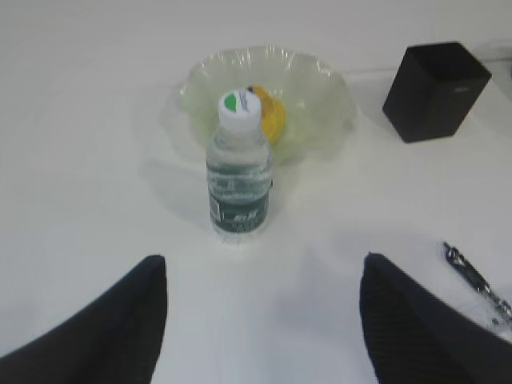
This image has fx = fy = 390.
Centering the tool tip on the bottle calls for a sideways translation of 0.018 m left.
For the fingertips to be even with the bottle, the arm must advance 0.197 m.
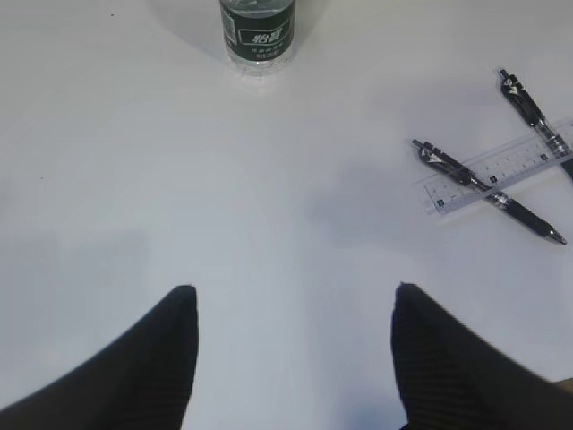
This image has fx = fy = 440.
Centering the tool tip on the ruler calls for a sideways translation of 0.202 m right.
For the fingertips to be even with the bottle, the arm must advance 0.249 m.
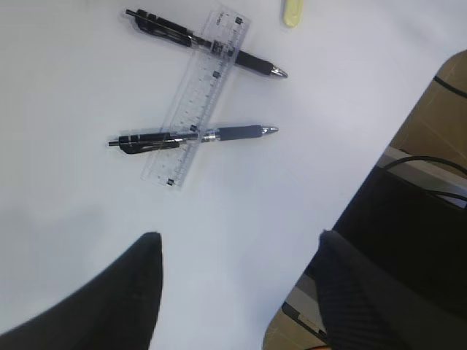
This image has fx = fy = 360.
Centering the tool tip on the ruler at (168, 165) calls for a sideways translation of 0.061 m left.
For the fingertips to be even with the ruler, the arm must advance 0.193 m.
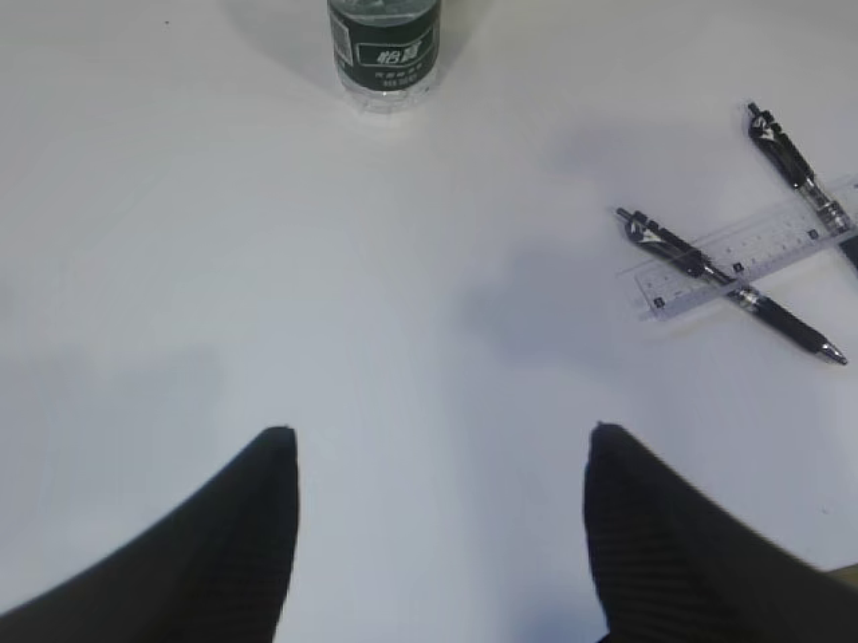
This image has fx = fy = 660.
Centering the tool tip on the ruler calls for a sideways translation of 0.199 m right.
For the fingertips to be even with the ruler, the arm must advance 0.273 m.
